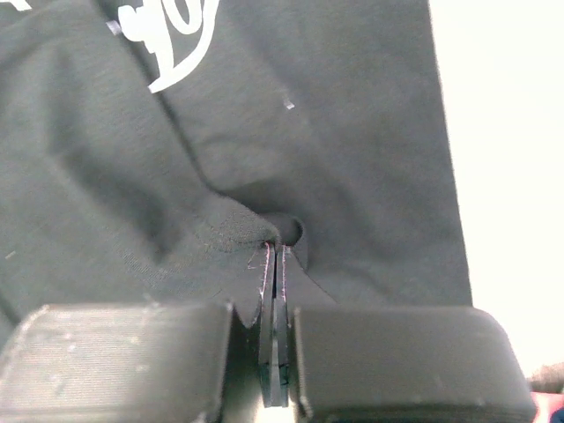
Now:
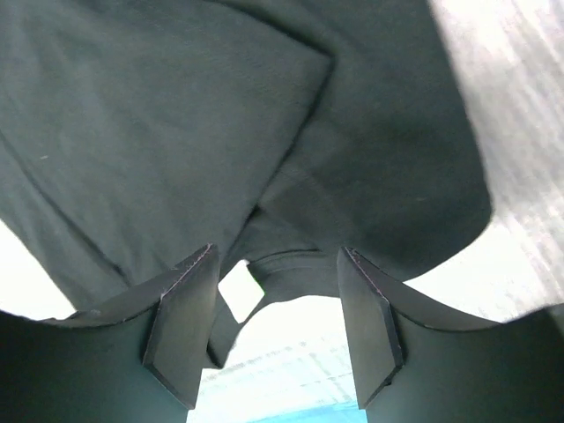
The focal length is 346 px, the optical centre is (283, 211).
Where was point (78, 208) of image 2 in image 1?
[19, 302]
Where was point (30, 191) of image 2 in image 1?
out of view
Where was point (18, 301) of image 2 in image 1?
out of view
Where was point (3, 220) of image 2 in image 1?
out of view
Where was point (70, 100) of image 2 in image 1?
[61, 198]
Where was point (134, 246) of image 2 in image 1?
hidden
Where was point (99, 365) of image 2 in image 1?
on the gripper
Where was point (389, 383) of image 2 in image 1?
on the gripper
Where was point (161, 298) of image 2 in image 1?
on the gripper
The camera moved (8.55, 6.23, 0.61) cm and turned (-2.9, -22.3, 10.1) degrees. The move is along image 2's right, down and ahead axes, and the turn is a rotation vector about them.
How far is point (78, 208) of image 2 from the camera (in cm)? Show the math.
Match in image 1: (19, 302)
Lens distortion: small
With the camera's turn undone = (19, 302) rotated by (2.9, 22.3, -10.1) degrees = (205, 296)
Parallax in x = 205 - 78 = 127 px
Pixels from centre = 205 - 283 = -78 px
Depth = (focal length * move right - pixels from centre * move ahead) / parallax = (346 * 8.55 - (-78) * 0.61) / 127 = (2958.3 - (-47.58)) / 127 = 3005.88 / 127 = 23.7 cm
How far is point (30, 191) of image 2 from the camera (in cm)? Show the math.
Match in image 1: out of view, so can't triangulate
Depth by eye ≈ 24.5 cm
